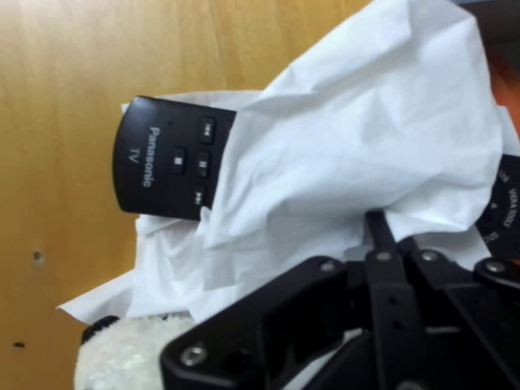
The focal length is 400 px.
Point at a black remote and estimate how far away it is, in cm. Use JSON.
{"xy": [172, 136], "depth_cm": 16.8}
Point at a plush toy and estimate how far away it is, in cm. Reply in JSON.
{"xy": [124, 342], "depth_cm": 14.7}
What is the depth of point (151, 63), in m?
0.186
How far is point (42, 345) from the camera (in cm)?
19.1
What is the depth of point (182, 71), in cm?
18.8
